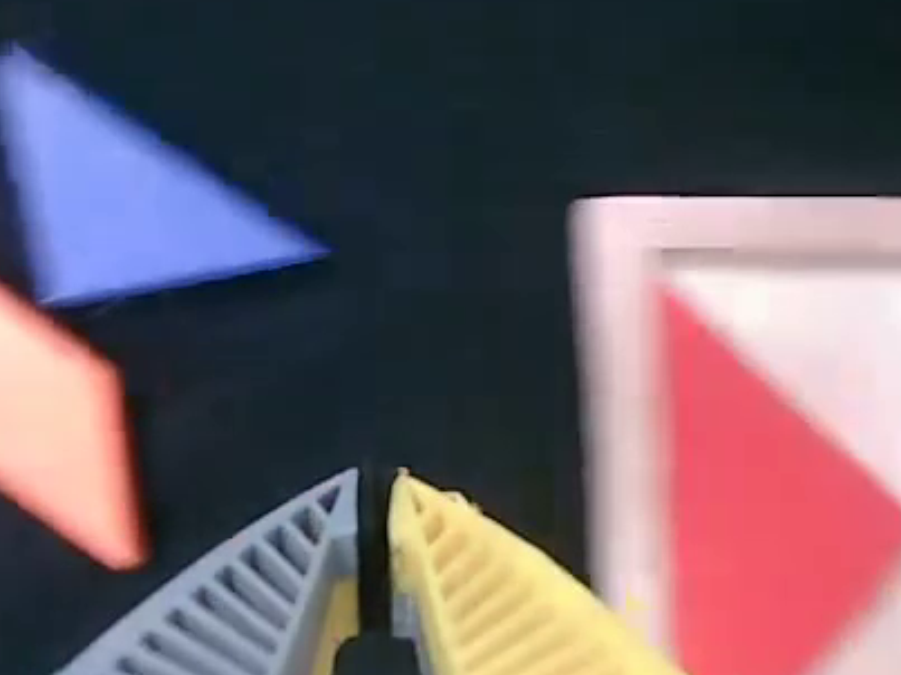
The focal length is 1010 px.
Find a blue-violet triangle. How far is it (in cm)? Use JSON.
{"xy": [112, 191], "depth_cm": 18.7}
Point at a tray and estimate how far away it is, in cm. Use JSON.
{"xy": [613, 385], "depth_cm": 19.0}
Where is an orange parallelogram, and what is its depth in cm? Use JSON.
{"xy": [3, 385], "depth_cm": 18.5}
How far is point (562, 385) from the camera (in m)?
0.19
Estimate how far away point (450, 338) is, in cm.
19.2
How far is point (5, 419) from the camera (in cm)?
18.5
